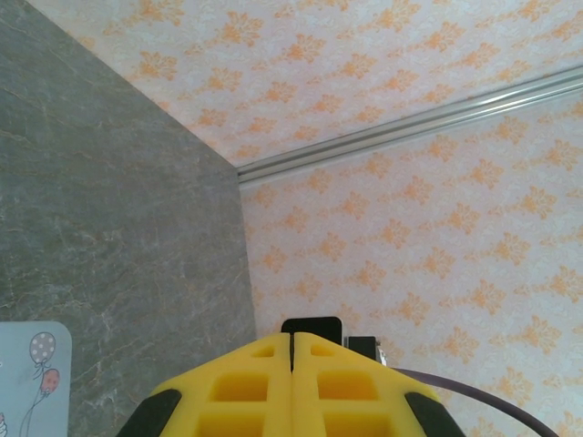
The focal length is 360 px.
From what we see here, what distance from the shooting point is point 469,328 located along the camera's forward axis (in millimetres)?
607

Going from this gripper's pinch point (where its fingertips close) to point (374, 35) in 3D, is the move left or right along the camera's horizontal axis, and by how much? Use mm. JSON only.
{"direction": "right", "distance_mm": 117}

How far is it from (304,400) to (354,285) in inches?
25.37

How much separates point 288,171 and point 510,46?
1.449 feet

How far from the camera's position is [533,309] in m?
0.583

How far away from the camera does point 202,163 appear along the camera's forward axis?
61.1 cm

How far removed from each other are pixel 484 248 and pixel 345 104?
1.156ft

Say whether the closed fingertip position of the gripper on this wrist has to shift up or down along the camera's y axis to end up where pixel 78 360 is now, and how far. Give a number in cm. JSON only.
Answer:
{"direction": "down", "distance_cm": 8.7}

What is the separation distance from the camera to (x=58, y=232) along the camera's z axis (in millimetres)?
316

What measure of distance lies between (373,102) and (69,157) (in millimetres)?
487

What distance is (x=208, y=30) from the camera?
43.1 centimetres

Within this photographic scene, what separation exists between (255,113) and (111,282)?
37.3 centimetres

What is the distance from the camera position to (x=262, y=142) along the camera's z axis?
70.9 centimetres

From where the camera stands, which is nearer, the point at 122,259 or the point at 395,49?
the point at 122,259

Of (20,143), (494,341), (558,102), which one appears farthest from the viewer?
(558,102)

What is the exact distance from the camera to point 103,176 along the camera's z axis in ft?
1.254

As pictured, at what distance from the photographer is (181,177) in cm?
53.6

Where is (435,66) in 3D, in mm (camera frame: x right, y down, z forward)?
(234, -242, 560)

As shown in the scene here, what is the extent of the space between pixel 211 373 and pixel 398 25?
0.518m

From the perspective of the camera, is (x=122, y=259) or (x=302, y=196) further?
(x=302, y=196)

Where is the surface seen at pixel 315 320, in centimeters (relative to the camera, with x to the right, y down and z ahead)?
(1.8, 6.4, 22.7)

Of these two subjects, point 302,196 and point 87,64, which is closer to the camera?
point 87,64

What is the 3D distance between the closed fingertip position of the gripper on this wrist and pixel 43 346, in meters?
0.182

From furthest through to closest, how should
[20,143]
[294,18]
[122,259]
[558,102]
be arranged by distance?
[558,102]
[294,18]
[122,259]
[20,143]

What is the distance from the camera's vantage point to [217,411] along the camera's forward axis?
0.194ft

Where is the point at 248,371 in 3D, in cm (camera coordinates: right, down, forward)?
(-0.8, 3.1, 7.2)

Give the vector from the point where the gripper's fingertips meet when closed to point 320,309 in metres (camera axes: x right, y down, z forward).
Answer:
(0.063, 0.140, 0.603)
